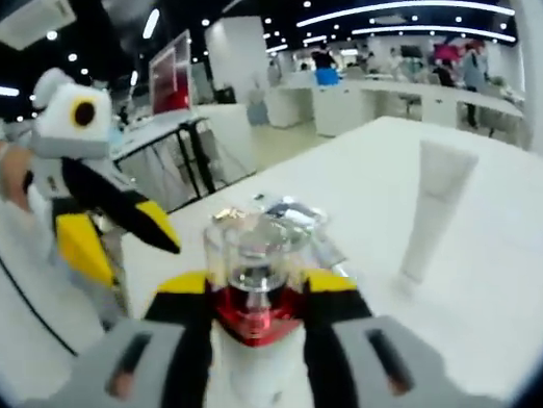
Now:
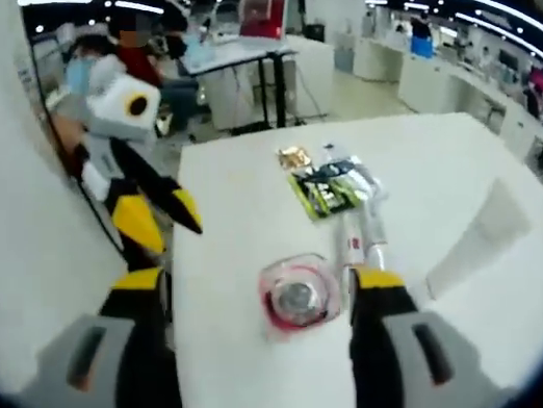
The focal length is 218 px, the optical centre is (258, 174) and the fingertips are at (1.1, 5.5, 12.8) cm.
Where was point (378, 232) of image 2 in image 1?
[333, 253]
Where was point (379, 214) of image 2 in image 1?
[328, 238]
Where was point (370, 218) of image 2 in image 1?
[321, 244]
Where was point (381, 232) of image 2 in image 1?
[336, 252]
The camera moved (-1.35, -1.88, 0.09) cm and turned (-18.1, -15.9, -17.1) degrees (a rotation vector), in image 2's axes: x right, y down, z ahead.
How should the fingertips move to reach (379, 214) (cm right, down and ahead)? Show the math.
In image 1: (328, 238)
Lens distortion: large, but it mostly cancels out here
Corrected for the turn = (328, 238) rotated by (18.1, 15.9, 17.1) degrees = (382, 199)
Shift in y = 199 − 214 = -15 px
Pixels from centre = 199 − 174 = 25 px
Depth = (focal length × move down − pixels from centre × move ahead) / shift = (218 × (-1.88) − 25 × 0.09) / (-15) = (-409.84 − 2.25) / (-15) = -412.09 / (-15) = 27.5 cm
Right of the camera ≈ 17.4 cm
Down from the camera ≈ 5.8 cm
From the fingertips = (right, down, depth) − fingertips = (17.4, 5.8, 27.5) − (1.1, 5.5, 12.8) = (16.3, 0.3, 14.7) cm
Between the fingers? no
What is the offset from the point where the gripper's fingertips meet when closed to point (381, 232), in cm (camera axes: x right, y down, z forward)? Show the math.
In image 1: (336, 252)
Lens distortion: large, but it mostly cancels out here
Corrected for the turn = (336, 252) rotated by (18.1, 15.9, 17.1) degrees = (384, 215)
Shift in y = 215 − 232 = -17 px
Pixels from centre = 215 − 174 = 41 px
Depth = (focal length × move down − pixels from centre × move ahead) / shift = (218 × (-1.88) − 41 × 0.09) / (-17) = (-409.84 − 3.69) / (-17) = -413.53 / (-17) = 24.3 cm
Right of the camera ≈ 15.9 cm
Down from the camera ≈ 7.6 cm
From the fingertips = (right, down, depth) − fingertips = (15.9, 7.6, 24.3) − (1.1, 5.5, 12.8) = (14.8, 2.1, 11.5) cm
Between the fingers? no
